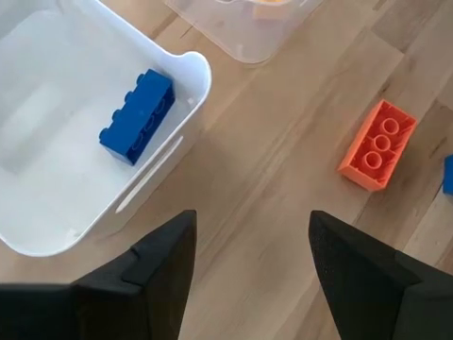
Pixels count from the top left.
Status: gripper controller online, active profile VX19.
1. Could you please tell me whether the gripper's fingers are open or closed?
The gripper's fingers are open, with a gap between them.
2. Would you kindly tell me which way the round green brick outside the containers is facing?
The brick outside the containers with its hollow side showing is not round or green; it is rectangular and orange-red.
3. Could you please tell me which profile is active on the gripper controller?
Profile VX19.
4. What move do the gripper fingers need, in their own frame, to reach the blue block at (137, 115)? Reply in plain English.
0.075 meters to the left, 0.021 meters up and 0.115 meters forward, relative to the hand.
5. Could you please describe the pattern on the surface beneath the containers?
It has a wood-grain pattern made up of light brown planks.
